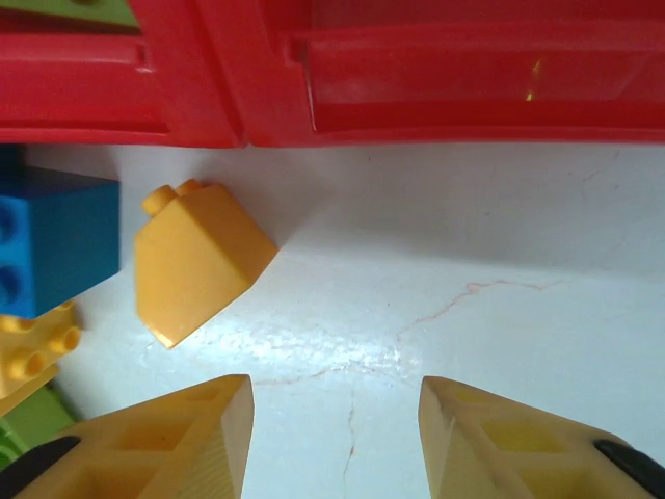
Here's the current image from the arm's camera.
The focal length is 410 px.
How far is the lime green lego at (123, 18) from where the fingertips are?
10.2 centimeters.
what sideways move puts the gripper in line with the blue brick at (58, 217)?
7.3 centimeters to the left.
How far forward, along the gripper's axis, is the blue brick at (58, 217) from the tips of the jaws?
3.0 centimeters.
